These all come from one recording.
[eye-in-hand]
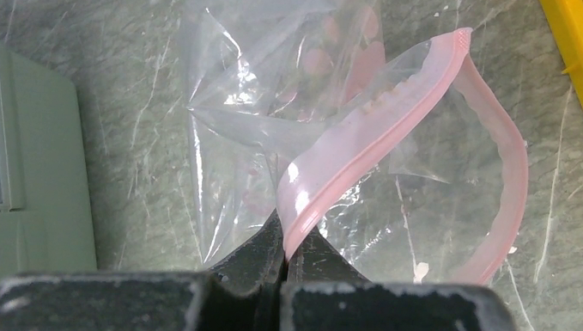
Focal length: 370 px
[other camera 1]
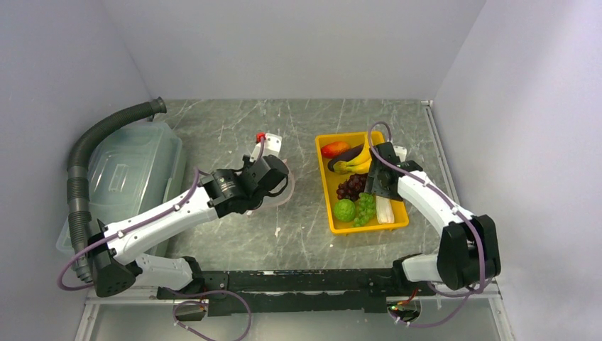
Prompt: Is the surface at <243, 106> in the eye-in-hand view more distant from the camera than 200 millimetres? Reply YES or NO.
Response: YES

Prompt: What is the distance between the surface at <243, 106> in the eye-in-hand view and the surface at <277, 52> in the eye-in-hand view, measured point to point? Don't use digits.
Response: Sixty-five millimetres

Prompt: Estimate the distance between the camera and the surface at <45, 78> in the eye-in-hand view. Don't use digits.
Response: Three hundred ninety-six millimetres

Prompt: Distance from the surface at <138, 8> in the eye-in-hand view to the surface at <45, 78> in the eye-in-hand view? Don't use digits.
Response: One hundred twenty-eight millimetres

